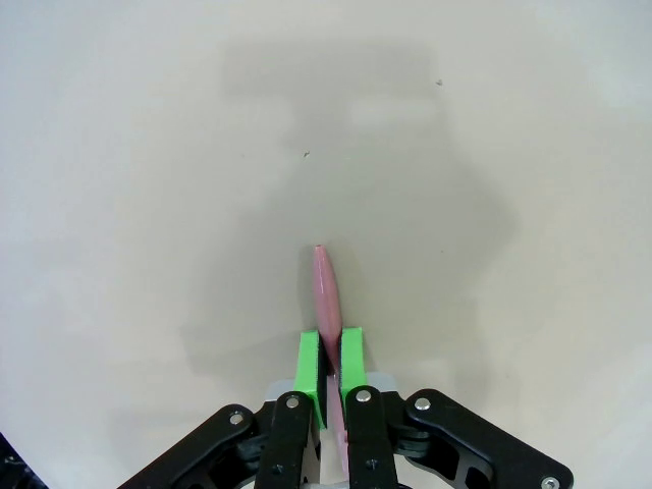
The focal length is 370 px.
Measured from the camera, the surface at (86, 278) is 6.1 in away.
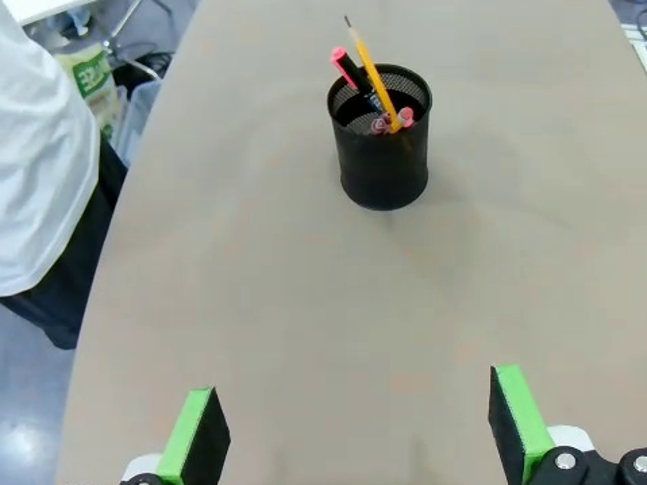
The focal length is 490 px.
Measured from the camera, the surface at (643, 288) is 14.2 in away.
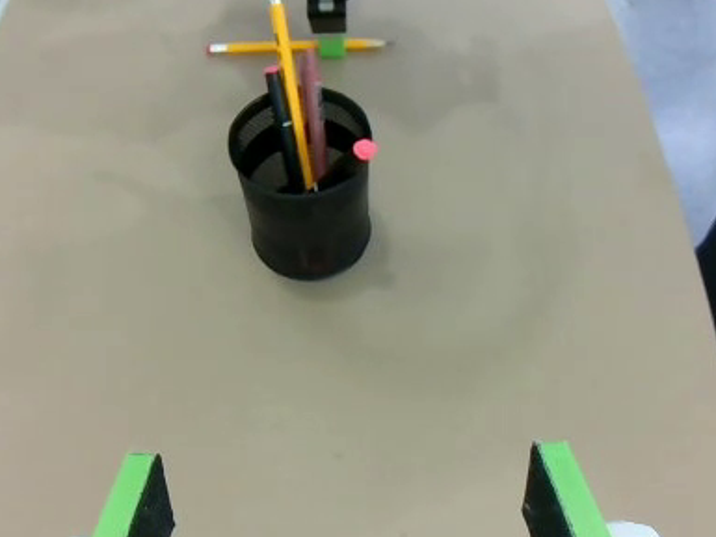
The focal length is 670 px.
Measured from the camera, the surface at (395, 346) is 16.7 in away.
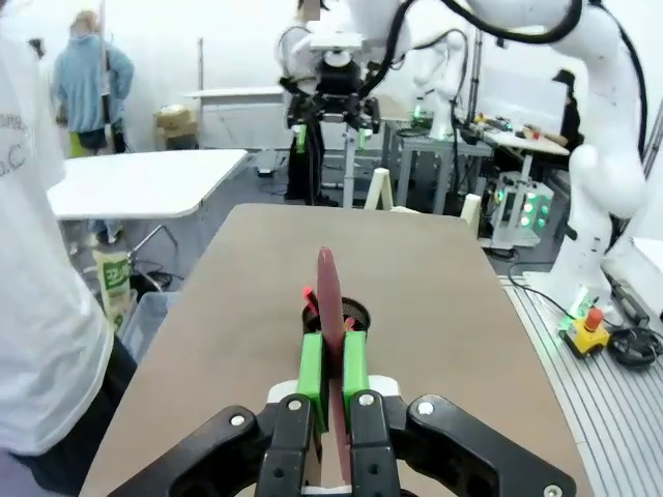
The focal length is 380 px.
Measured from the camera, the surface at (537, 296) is 34.5 in away.
